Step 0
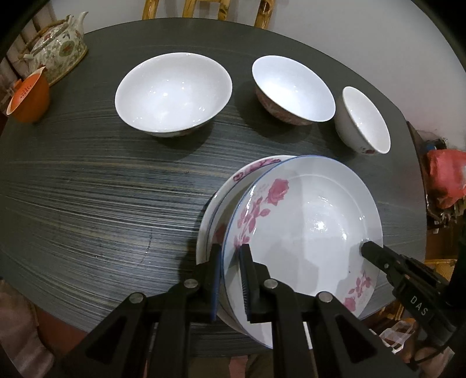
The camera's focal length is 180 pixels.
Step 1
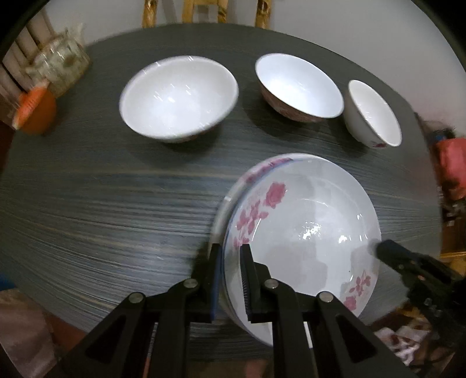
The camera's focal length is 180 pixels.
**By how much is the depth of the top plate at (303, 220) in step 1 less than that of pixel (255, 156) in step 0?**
4.5 cm

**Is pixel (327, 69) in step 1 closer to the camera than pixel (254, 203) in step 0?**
No

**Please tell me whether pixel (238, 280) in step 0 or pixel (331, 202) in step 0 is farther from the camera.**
Pixel (331, 202) in step 0

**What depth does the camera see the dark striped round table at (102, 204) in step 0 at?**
15.5 cm

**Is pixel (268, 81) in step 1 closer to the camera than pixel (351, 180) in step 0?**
No

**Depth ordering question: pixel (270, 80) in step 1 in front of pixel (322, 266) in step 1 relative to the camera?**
No

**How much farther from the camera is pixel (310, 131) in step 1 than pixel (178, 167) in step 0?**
3.0 cm

